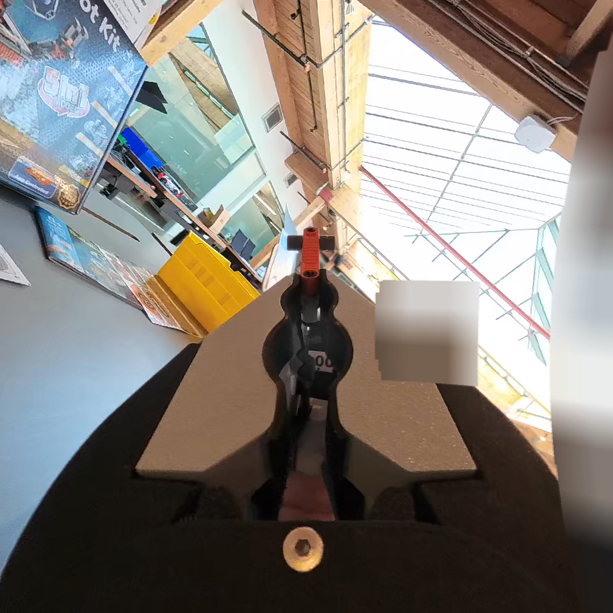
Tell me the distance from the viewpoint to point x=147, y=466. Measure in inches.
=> about 2.6 in
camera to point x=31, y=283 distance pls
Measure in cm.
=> about 29.7 cm
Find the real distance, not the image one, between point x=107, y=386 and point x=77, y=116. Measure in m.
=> about 0.324 m
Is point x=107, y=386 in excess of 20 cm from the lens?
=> yes
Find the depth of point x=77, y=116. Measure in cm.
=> about 40.1 cm
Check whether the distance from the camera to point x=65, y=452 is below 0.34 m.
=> yes
